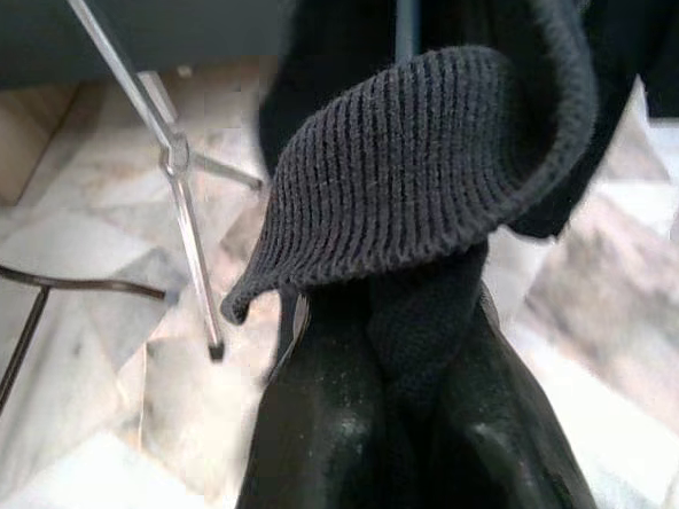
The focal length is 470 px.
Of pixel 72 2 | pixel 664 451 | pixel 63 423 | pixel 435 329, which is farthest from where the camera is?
pixel 63 423

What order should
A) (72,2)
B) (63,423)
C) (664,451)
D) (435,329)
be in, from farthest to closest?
(63,423)
(664,451)
(72,2)
(435,329)

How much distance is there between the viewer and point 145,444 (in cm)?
78.1

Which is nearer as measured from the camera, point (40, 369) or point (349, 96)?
point (349, 96)

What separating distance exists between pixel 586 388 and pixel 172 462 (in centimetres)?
68.5

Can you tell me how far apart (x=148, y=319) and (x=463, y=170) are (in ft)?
3.13

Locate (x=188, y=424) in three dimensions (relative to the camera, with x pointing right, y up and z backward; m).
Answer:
(-0.255, -0.288, -0.788)

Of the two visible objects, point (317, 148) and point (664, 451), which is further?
point (664, 451)

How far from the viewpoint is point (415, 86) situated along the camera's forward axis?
0.197 feet

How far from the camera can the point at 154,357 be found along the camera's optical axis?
2.856 feet

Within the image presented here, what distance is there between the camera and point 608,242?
88.3 centimetres

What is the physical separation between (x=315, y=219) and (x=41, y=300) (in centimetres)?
92.4

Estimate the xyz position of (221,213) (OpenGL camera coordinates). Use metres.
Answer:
(-0.264, 0.092, -1.051)

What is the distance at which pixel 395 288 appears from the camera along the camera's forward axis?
61mm

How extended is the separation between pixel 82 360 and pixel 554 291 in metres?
0.90

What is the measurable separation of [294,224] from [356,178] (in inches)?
0.49

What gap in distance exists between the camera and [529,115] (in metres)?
0.06

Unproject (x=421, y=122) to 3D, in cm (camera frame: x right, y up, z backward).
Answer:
(1.1, 1.7, -6.0)

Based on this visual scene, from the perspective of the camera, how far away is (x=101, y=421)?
2.673ft

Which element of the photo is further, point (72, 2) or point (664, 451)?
point (664, 451)

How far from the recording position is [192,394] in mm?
818

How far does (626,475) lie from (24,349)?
97.6cm

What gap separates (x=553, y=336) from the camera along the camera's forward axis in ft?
2.60
